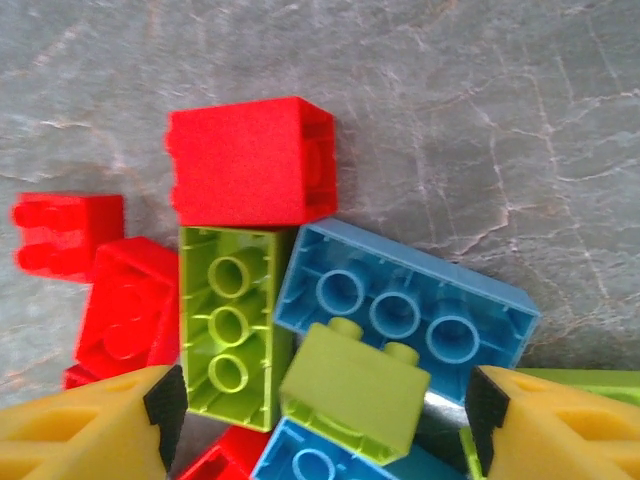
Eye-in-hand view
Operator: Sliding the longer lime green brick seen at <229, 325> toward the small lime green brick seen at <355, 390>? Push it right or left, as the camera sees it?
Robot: right
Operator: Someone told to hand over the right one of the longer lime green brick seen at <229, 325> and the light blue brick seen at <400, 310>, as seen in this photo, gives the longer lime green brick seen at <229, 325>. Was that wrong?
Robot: yes
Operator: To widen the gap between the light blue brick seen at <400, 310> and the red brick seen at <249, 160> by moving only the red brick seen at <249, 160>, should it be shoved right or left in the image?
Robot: left
